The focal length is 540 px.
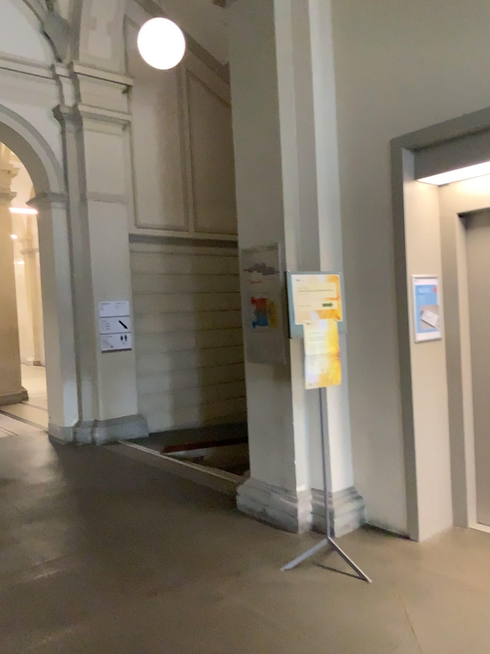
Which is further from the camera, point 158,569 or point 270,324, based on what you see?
point 270,324

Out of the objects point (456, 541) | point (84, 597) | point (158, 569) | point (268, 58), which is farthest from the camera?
point (268, 58)

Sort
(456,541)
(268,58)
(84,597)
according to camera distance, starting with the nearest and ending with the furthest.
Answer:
(84,597), (456,541), (268,58)

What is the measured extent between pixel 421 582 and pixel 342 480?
926mm

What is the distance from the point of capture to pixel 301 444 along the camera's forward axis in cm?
391

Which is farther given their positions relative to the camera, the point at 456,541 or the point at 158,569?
the point at 456,541

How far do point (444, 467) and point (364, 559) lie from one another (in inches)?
35.8

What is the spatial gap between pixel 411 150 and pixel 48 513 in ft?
12.8

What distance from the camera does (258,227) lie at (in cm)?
418

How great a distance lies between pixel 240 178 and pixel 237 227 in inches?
14.6

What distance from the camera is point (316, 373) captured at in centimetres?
340

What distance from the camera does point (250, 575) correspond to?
3.29 m

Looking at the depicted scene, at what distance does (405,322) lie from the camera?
142 inches

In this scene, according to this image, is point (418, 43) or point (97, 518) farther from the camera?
point (97, 518)

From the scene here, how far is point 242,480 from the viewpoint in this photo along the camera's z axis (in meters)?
4.93

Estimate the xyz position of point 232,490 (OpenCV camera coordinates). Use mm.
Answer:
(-104, 1514, 4828)

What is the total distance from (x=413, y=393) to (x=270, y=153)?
6.67 ft

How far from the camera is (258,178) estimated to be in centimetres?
415

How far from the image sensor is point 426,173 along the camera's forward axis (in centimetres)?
357

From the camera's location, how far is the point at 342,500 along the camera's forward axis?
387 cm

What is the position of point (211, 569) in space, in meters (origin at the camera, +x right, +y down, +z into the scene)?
(-0.20, 1.55, 3.38)

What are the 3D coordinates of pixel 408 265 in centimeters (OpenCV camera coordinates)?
(109, -36, 359)

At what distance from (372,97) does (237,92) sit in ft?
3.41
